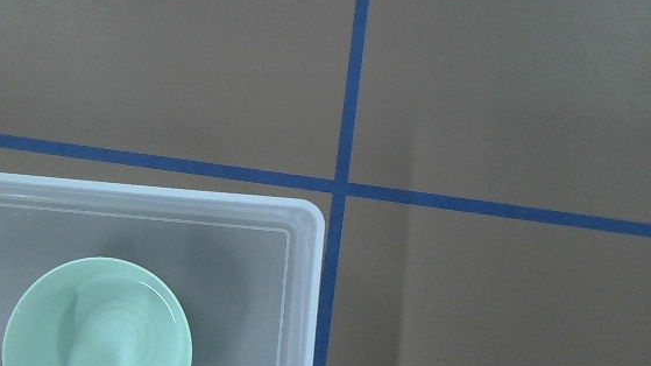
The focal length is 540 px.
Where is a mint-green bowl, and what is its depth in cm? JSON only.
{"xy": [98, 352], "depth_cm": 38.2}
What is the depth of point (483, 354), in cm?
38.8
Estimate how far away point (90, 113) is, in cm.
40.2
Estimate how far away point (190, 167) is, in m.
0.400
